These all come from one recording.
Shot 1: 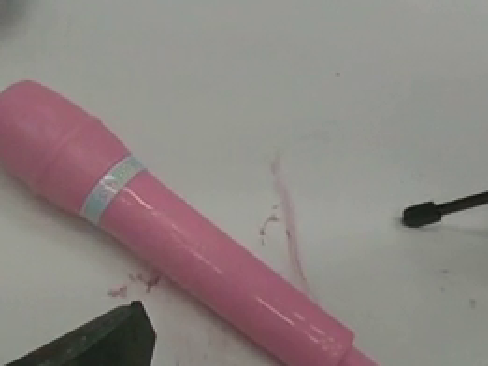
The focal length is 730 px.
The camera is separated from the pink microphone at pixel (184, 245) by 0.357 m.
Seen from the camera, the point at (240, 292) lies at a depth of 0.354 m.
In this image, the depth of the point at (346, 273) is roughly 0.406 m.
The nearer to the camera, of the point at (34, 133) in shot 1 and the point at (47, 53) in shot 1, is the point at (34, 133) in shot 1.
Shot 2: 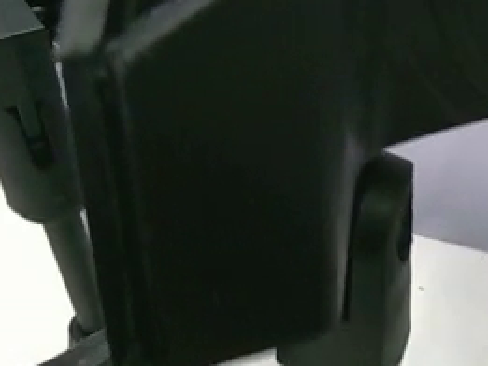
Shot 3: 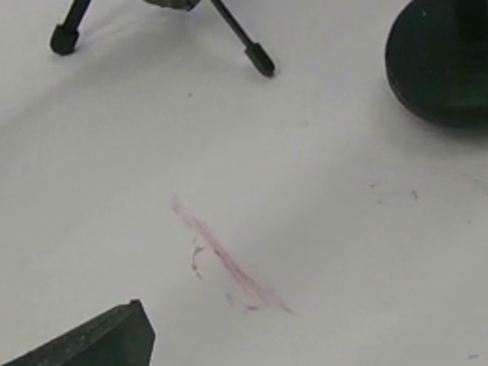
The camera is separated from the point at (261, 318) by 0.395 m.
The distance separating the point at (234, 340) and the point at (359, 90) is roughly 0.183 m.
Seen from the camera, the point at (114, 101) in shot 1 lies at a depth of 0.425 m.
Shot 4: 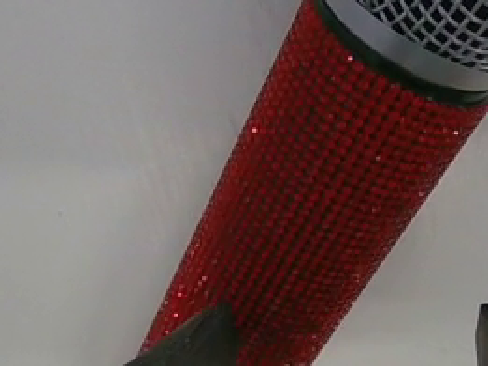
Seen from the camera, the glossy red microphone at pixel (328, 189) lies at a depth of 0.133 m.
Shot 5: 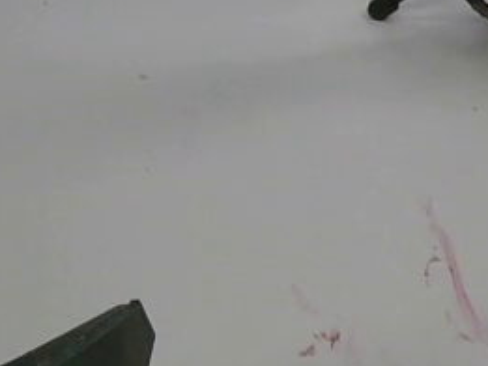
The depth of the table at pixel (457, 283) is 0.410 m.
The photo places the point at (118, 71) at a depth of 0.537 m.
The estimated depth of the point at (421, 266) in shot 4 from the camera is 0.185 m.
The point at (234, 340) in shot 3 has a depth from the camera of 0.391 m.
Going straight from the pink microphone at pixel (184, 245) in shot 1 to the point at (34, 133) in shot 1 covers 0.084 m.
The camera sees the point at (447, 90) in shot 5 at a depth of 0.496 m.
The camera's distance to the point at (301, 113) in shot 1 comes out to 0.457 m.
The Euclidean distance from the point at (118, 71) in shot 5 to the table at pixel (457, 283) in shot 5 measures 0.277 m.
